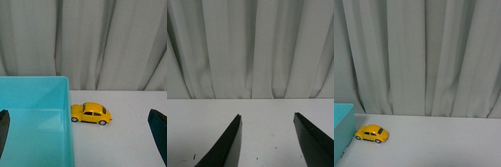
How much approach distance remains between the fingertips and the toy near 91,113? Answer: About 23.4 cm
To line the tool tip up with the toy near 91,113, do you move up or down in the image? Answer: Down
Need to know: does aligning with the toy near 91,113 require a leftward move of the jaws? Write 1 for yes and 0 for no. Answer: 0
